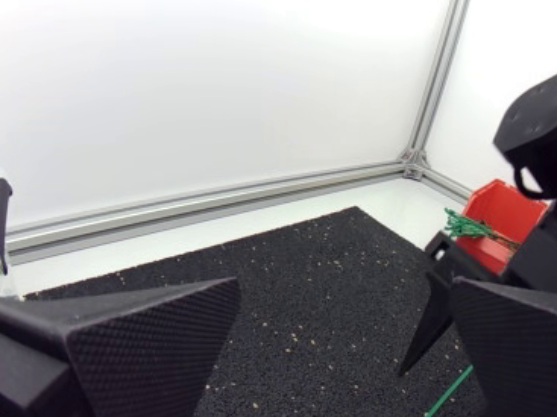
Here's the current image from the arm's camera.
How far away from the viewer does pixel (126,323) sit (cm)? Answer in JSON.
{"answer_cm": 6.0}

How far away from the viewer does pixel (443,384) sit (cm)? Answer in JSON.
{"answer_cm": 31.8}

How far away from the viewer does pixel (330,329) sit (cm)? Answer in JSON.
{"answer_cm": 38.5}

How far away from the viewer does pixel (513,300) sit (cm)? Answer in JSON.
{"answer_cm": 6.3}

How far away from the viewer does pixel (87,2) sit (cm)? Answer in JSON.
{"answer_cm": 33.0}

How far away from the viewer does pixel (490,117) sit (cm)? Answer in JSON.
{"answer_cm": 74.5}

